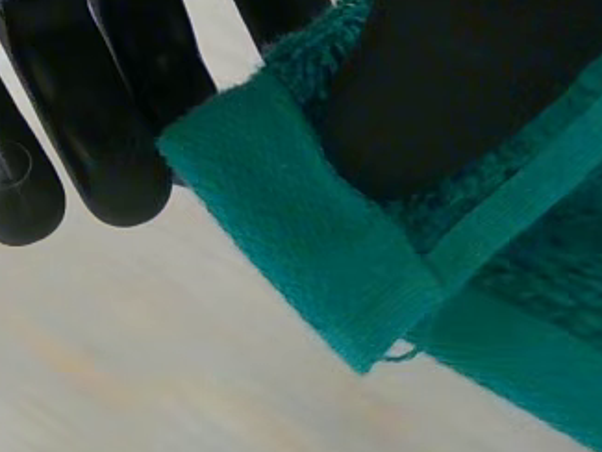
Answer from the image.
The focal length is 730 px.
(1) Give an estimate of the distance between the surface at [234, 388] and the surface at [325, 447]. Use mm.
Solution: Just about 75mm.
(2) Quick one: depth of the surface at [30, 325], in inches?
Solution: The depth is 21.0in.
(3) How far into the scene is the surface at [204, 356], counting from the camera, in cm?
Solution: It's about 52.3cm away.
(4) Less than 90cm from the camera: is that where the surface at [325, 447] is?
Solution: Yes.
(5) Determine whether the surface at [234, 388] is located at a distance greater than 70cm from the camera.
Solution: No.
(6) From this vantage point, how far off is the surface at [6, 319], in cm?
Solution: 53.7cm from the camera.
